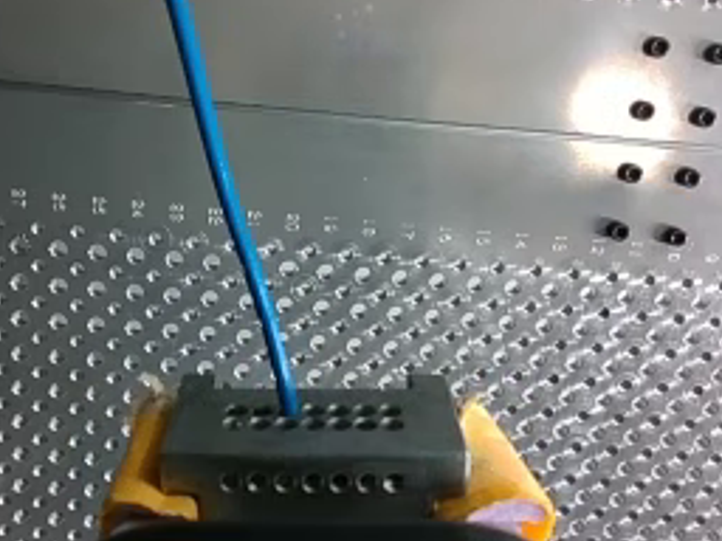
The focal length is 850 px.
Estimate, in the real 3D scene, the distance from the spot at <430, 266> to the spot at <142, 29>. 18.6 centimeters
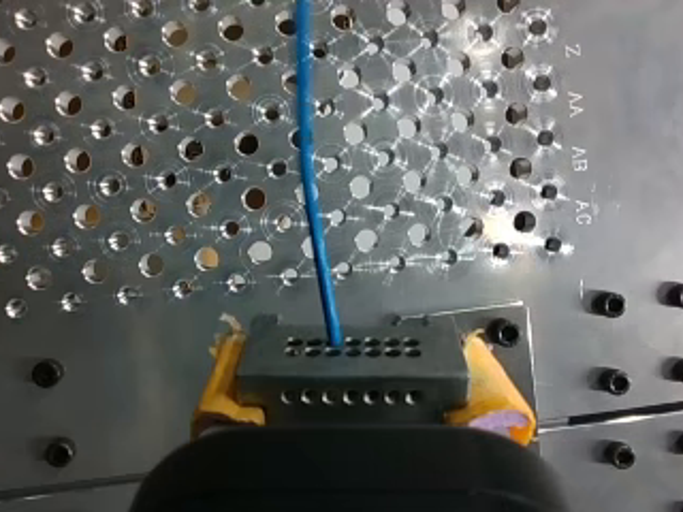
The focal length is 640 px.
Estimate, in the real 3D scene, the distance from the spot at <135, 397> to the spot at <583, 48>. 21.1 centimeters
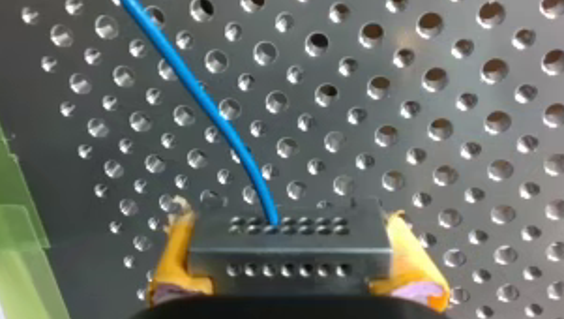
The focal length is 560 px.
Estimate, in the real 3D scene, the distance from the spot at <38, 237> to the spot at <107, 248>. 3.6 centimeters
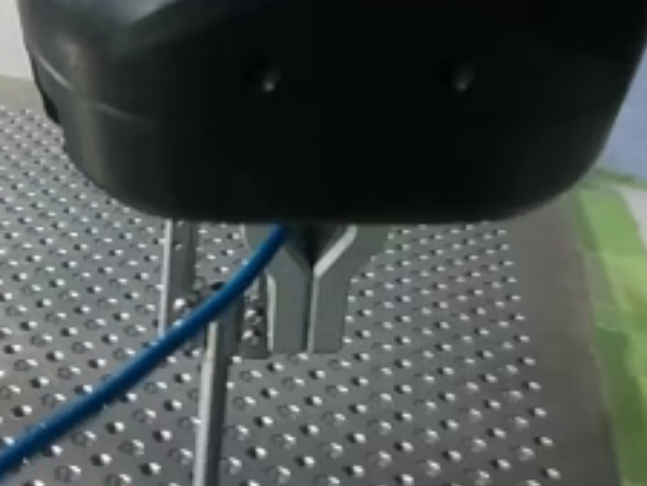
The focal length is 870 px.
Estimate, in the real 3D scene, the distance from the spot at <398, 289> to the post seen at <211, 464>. 24.0 centimeters
